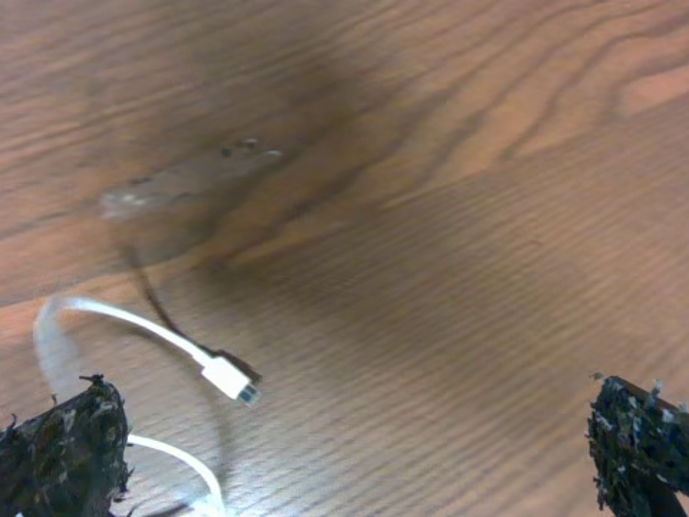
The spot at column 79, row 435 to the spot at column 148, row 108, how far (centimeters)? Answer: 17.3 centimeters
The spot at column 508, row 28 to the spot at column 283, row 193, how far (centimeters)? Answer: 15.8 centimeters
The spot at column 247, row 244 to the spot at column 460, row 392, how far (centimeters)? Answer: 12.0 centimeters
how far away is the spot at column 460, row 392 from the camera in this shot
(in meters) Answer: 0.216 meters
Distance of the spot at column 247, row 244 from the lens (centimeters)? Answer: 21.2 centimeters
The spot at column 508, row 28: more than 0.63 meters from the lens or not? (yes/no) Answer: No
